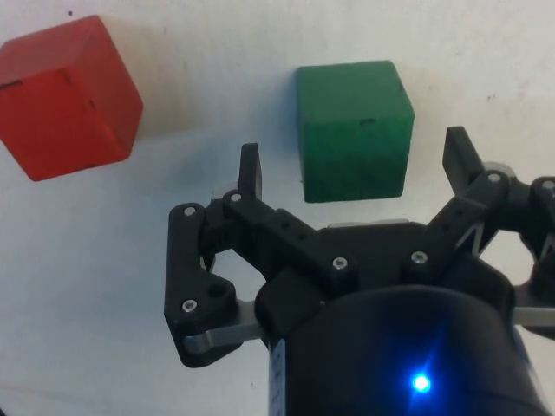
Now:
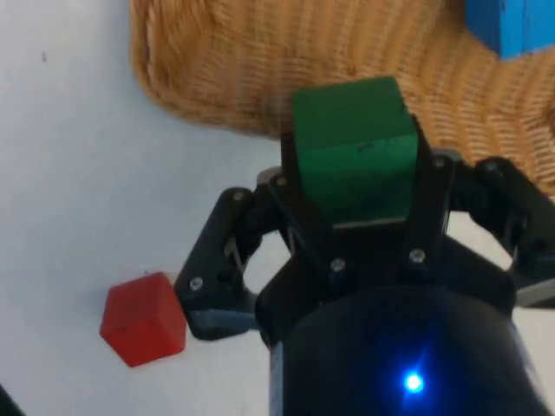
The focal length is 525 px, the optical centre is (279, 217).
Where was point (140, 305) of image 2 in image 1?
[49, 56]
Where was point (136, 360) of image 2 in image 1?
[42, 167]
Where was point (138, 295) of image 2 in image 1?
[49, 46]
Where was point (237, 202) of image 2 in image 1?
moved
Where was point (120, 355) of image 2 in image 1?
[12, 153]
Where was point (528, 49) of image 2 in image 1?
out of view
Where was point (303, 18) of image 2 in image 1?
out of view
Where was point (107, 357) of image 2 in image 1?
[13, 190]
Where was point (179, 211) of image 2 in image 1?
out of view
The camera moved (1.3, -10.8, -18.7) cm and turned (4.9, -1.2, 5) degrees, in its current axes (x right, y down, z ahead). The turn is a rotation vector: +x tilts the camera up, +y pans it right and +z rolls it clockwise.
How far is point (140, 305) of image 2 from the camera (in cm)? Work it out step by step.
In image 1: (49, 56)
Lens distortion: small
Corrected for the turn = (49, 56) rotated by (-4.9, 1.2, -5) degrees = (56, 125)
Shift in y = 125 - 305 = -180 px
Pixels from centre = 125 - 217 = -92 px
Depth = (focal length * move down - pixels from centre * move ahead) / shift = (525 * (-10.8) - (-92) * (-18.7)) / (-180) = (-5670 - 1720.4) / (-180) = -7390.4 / (-180) = 41.1 cm
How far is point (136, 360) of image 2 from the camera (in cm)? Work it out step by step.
In image 1: (42, 167)
Lens distortion: small
Corrected for the turn = (42, 167) rotated by (-4.9, 1.2, -5) degrees = (54, 232)
Shift in y = 232 - 360 = -128 px
Pixels from centre = 232 - 217 = 15 px
Depth = (focal length * move down - pixels from centre * move ahead) / shift = (525 * (-10.8) - 15 * (-18.7)) / (-128) = (-5670 - (-280.5)) / (-128) = -5389.5 / (-128) = 42.1 cm
